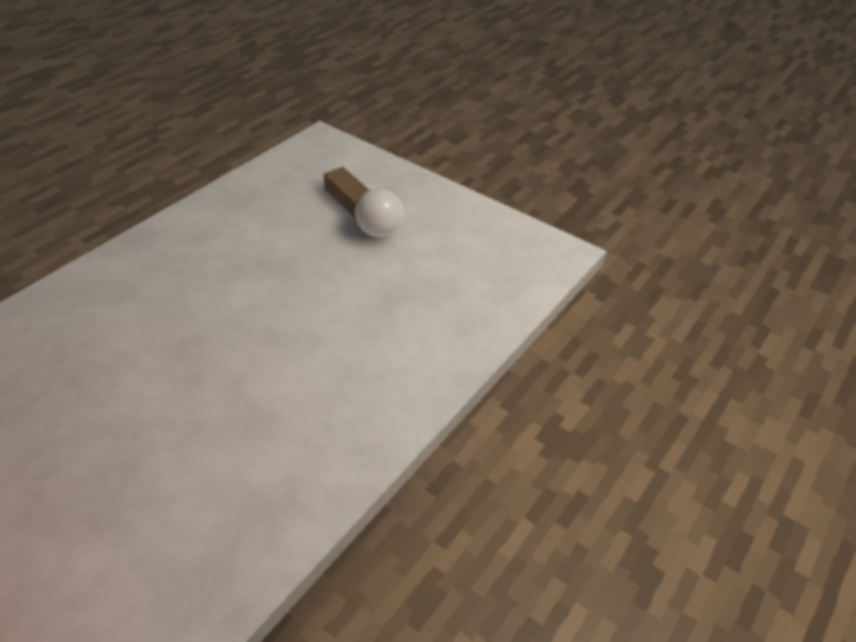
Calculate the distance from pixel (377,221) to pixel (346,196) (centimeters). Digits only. 9.2
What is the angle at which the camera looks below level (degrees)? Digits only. 45
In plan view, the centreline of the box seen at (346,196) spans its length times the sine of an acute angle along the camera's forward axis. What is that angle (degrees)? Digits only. 54
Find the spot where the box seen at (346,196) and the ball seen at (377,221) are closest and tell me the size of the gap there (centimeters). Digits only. 1.4
